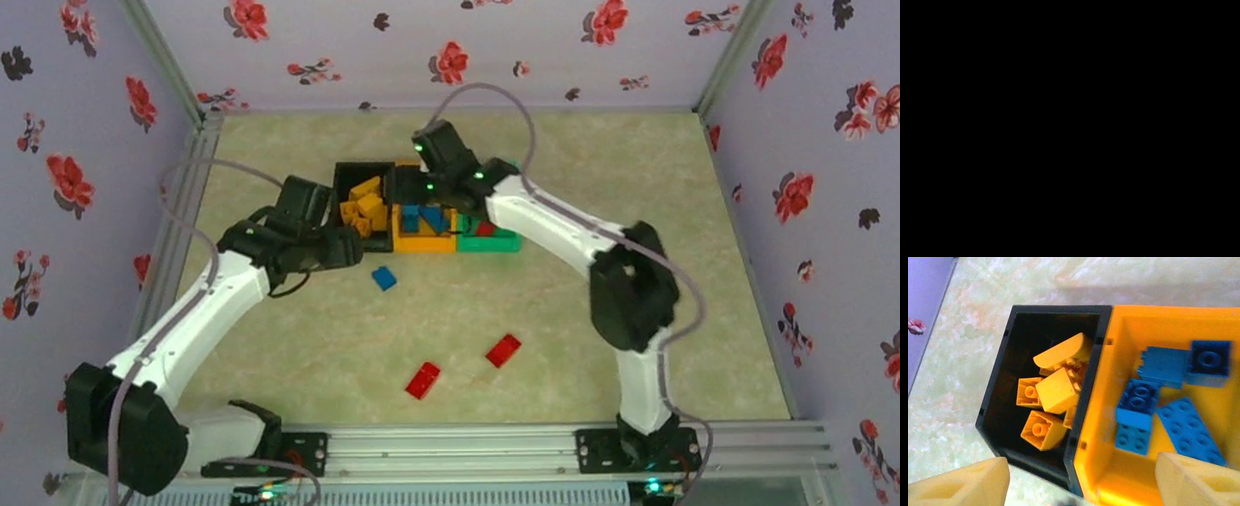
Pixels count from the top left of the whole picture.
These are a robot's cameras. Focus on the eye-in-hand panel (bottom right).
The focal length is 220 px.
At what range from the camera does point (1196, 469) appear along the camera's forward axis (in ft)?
0.24

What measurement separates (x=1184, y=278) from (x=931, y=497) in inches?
11.57

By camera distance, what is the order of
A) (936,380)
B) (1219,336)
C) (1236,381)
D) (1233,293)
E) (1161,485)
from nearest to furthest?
1. (1161,485)
2. (1219,336)
3. (1236,381)
4. (1233,293)
5. (936,380)

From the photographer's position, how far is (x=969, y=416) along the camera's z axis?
1.138ft

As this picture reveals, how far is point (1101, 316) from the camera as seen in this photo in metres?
0.19

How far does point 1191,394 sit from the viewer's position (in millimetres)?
213

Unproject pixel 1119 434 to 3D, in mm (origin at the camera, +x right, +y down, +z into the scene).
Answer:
(46, 53, 215)

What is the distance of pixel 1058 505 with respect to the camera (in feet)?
0.82

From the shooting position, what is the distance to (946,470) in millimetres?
342

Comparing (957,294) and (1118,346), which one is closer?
(1118,346)

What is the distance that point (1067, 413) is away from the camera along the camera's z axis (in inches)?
9.46

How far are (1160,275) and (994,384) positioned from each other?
23.4 cm

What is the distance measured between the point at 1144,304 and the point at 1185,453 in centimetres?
17.5

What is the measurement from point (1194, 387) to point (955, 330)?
41.9 centimetres

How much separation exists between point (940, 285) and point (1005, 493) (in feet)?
2.01

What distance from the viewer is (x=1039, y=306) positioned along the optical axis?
228 millimetres

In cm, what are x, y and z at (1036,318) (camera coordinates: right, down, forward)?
(-4.1, -7.0, 23.7)

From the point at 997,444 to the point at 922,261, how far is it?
501 mm

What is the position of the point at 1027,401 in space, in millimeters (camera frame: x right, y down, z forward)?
(-55, 24, 255)

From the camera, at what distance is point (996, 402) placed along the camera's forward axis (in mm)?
237

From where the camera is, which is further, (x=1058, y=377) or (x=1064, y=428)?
(x=1064, y=428)

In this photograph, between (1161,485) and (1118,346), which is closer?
(1161,485)

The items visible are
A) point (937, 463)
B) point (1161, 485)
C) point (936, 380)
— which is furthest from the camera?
point (936, 380)
